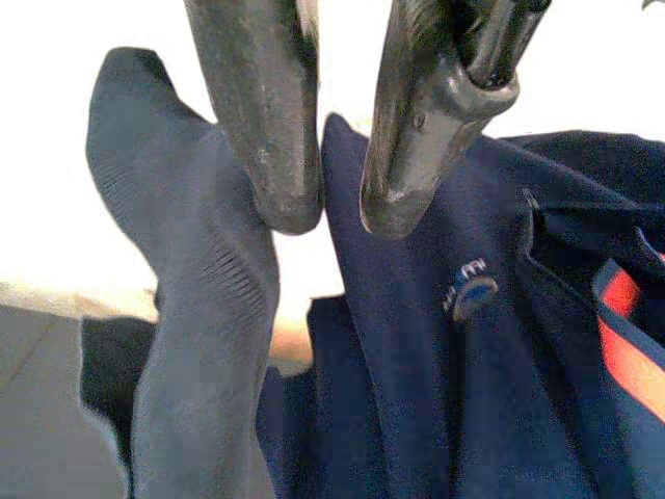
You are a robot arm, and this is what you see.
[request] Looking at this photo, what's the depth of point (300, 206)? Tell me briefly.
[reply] The camera is 3.2 in from point (300, 206).
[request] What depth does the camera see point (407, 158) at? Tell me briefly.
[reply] Approximately 2.7 in.
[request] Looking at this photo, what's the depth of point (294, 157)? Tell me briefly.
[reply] Around 2.7 in.
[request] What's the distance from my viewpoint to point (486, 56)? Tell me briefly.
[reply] About 2.2 in.
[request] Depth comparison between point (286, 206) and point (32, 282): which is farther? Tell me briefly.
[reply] Point (32, 282) is further away.
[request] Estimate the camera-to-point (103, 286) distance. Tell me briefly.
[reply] The camera is 39.0 in from point (103, 286).
